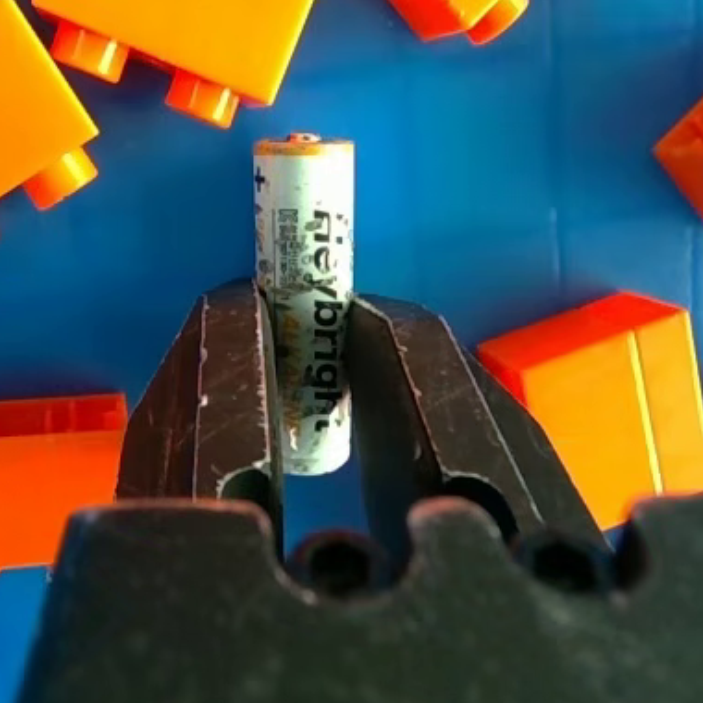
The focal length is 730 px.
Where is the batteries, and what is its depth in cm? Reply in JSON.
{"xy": [302, 287], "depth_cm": 10.4}
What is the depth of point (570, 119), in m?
0.13
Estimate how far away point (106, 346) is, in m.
0.12
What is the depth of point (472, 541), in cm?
6.1
